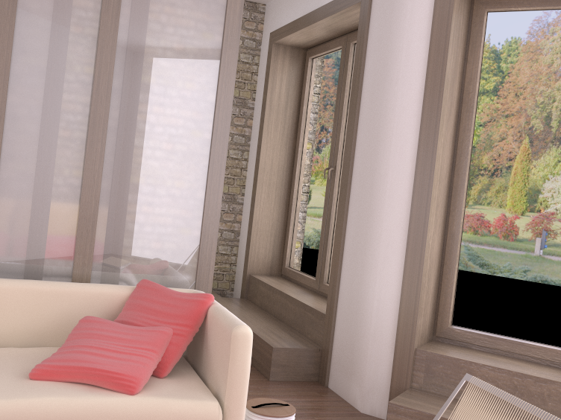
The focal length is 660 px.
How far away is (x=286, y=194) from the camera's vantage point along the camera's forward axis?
21.6 feet

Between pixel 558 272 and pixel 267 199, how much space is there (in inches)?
120

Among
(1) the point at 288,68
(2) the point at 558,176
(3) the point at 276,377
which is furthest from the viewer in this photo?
(1) the point at 288,68

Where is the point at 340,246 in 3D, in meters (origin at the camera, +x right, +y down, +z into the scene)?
(0.42, 0.25, 4.70)

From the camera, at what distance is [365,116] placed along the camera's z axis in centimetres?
459

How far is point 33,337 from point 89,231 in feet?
2.07

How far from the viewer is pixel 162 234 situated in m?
3.75

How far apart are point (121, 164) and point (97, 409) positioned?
1.46 meters

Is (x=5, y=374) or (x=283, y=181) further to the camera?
(x=283, y=181)

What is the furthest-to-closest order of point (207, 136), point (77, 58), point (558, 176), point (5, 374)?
1. point (558, 176)
2. point (207, 136)
3. point (77, 58)
4. point (5, 374)

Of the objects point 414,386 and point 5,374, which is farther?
point 414,386

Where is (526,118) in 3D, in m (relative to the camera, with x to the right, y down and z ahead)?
(1.53, -0.57, 4.19)

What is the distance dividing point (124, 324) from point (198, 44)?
162cm

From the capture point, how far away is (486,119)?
4.30 metres

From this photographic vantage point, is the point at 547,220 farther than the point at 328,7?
No

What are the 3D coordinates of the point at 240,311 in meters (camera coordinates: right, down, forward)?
(-0.35, 0.89, 5.82)

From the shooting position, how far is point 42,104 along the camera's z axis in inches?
138

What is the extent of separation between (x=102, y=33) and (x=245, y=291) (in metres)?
3.51

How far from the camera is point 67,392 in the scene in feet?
8.75

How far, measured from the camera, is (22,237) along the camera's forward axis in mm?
3527

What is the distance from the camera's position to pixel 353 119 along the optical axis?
469 centimetres

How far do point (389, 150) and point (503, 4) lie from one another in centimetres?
118

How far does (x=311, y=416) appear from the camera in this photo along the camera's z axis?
408 centimetres
